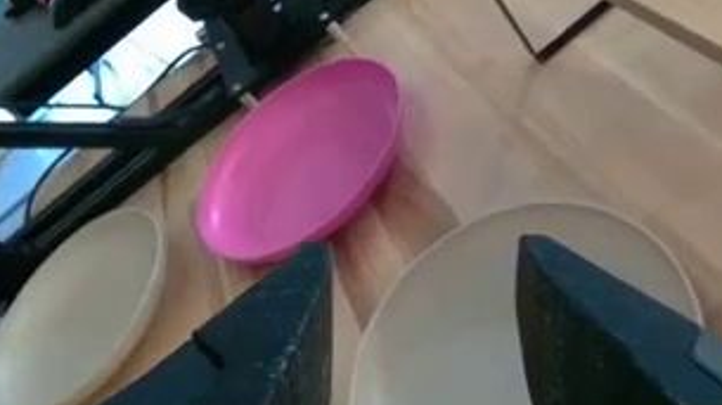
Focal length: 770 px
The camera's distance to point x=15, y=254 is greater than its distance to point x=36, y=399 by 0.141 m.
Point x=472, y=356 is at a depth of 0.421 m.
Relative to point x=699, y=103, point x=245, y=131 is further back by 0.235 m.
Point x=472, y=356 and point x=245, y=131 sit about 0.329 m from each other.
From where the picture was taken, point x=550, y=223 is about 0.441 m away.
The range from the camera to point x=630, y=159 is 0.439 m.
